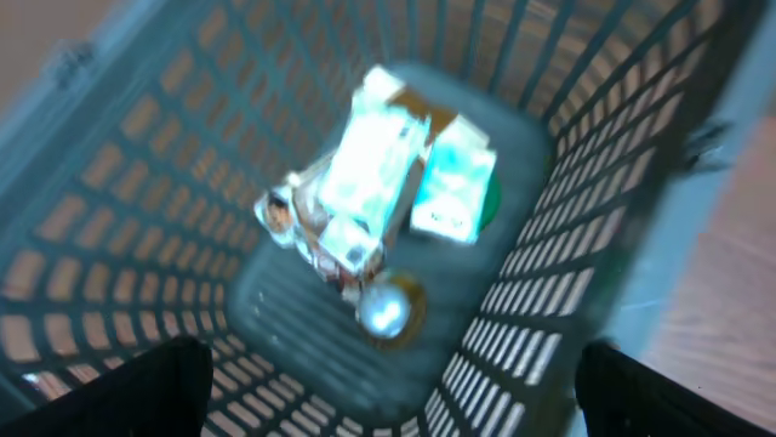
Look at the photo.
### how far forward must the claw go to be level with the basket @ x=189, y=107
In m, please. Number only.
0.200

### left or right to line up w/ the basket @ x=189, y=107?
left

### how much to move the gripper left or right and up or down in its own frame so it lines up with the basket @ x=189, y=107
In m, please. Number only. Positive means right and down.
[-0.134, -0.024]

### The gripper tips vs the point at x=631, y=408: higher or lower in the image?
higher

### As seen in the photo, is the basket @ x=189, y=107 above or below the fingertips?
above

